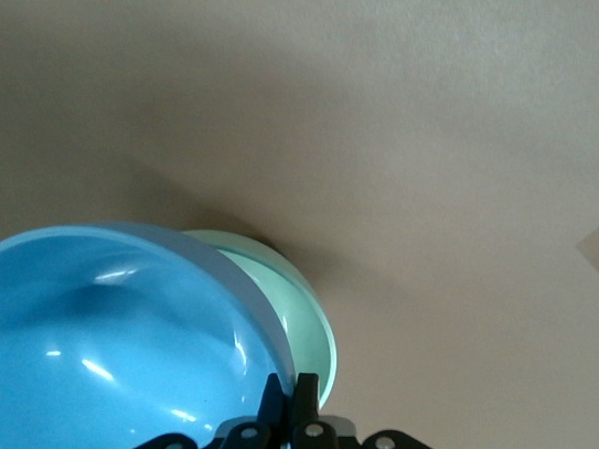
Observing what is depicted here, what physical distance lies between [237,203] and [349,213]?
6.2 centimetres

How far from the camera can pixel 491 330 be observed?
0.270m

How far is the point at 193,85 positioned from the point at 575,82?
19.1cm

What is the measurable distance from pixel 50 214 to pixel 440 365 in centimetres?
25.9

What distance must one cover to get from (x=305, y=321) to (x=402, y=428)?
146 millimetres

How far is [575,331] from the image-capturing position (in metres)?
0.268

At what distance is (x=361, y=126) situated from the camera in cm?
22.1

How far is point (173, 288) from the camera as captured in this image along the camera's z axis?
0.607ft

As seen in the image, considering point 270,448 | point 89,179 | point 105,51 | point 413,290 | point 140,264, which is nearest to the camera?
point 270,448

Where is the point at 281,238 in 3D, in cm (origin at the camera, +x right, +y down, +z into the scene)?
(-1.0, 0.8, 24.8)

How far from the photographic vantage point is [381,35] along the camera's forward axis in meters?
0.204

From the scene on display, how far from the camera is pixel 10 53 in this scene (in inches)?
8.38

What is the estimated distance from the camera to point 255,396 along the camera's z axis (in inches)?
7.38

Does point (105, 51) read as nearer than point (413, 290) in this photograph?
Yes

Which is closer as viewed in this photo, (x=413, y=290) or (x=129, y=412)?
(x=129, y=412)

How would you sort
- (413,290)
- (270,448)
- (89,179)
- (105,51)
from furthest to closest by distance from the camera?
(413,290) → (89,179) → (105,51) → (270,448)

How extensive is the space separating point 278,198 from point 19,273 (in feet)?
0.410

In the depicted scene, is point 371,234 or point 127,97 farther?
point 371,234

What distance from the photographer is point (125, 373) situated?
191mm

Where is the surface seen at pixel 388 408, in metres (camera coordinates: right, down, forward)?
(0.064, 0.132, 0.298)

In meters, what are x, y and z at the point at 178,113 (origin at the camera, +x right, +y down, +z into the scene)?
(-0.061, -0.057, 0.222)

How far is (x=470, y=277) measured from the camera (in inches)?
10.03
